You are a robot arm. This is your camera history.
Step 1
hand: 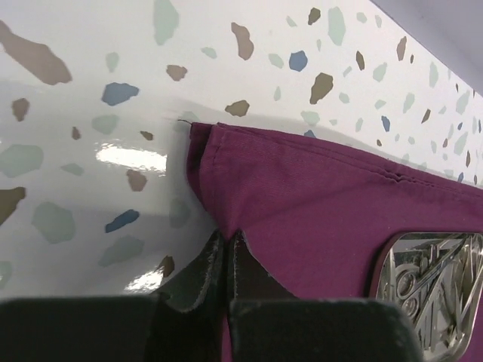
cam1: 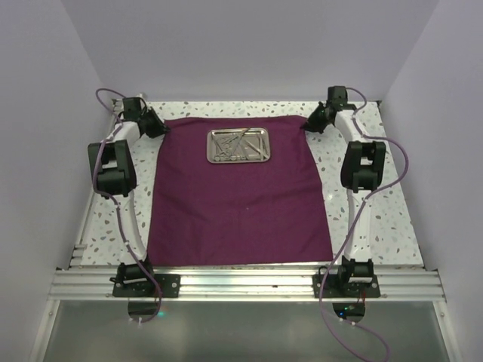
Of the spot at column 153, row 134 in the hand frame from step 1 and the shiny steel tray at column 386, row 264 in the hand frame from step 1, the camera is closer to the spot at column 153, row 134 in the hand frame from step 1.
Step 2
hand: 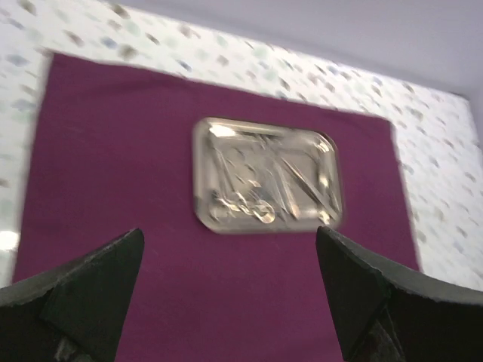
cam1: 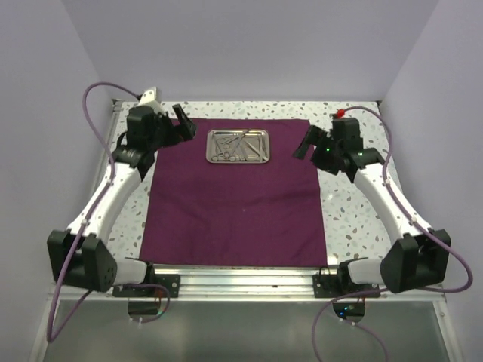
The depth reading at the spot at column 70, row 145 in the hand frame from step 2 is 0.344 m.
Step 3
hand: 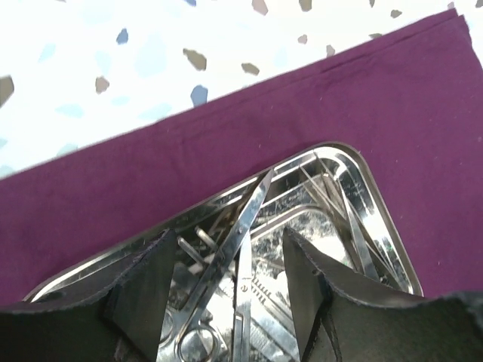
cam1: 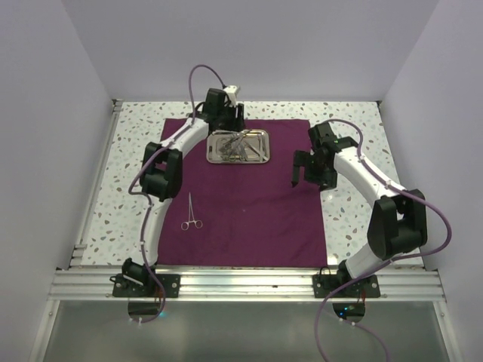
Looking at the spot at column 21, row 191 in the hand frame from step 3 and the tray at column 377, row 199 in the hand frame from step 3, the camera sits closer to the spot at column 21, row 191 in the hand frame from step 3.
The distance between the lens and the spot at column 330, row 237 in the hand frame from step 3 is 0.214 m.
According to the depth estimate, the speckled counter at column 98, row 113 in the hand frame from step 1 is 0.126 m from the camera.
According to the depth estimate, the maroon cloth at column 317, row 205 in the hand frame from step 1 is 0.201 m from the camera.
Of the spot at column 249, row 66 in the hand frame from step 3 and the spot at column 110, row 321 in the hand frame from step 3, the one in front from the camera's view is the spot at column 110, row 321 in the hand frame from step 3.
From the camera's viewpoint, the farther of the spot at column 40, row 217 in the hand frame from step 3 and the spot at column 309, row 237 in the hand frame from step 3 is the spot at column 309, row 237 in the hand frame from step 3.
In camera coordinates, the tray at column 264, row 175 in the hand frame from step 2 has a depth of 0.443 m.
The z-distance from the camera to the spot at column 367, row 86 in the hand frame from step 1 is 0.221 m.
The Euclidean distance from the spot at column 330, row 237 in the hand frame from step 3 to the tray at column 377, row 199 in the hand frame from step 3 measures 0.049 m.
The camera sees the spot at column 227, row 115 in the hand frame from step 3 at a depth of 0.201 m.
